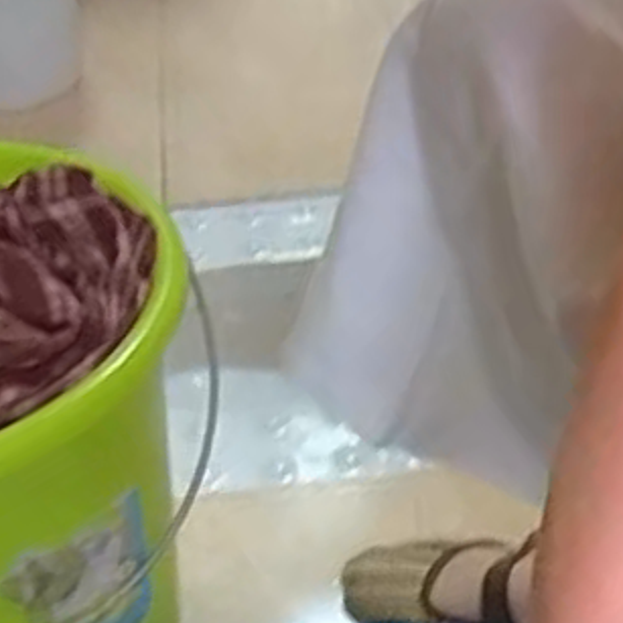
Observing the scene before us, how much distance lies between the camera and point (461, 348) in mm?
579

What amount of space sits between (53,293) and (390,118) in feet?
0.59

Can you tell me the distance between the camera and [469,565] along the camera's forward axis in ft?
2.46

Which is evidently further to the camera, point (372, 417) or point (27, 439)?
point (372, 417)

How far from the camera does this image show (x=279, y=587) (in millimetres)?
818

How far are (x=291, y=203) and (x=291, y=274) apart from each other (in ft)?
0.26

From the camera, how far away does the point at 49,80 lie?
55.07 inches

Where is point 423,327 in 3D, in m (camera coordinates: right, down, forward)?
(0.056, 0.008, 0.566)

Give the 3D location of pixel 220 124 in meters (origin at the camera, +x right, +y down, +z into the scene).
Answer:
(-0.110, -0.225, 1.425)

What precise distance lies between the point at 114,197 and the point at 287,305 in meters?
0.57

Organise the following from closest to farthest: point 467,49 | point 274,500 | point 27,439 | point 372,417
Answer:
point 467,49, point 27,439, point 372,417, point 274,500

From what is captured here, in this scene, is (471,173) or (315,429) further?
(315,429)

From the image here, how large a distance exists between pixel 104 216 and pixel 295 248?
574mm

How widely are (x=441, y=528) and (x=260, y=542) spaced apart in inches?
5.47

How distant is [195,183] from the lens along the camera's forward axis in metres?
1.39

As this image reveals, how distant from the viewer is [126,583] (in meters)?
0.63

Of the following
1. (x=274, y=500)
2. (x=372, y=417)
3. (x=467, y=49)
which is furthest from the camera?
(x=274, y=500)

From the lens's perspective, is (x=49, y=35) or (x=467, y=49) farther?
(x=49, y=35)

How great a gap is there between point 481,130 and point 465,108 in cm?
1.1

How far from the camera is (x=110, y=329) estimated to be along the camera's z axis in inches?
22.16

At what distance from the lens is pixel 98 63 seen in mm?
1468

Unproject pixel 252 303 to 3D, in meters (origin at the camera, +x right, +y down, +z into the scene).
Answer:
(-0.059, -0.007, 1.160)

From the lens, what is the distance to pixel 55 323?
1.801ft
